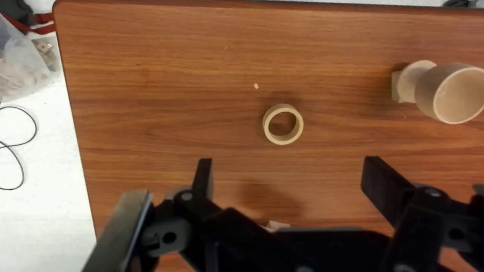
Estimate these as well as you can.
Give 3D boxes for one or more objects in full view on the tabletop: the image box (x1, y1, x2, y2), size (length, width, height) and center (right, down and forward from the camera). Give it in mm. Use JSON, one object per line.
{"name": "wooden ring", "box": [262, 104, 304, 145], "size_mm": [40, 40, 17], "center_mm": [41, -13, 289]}

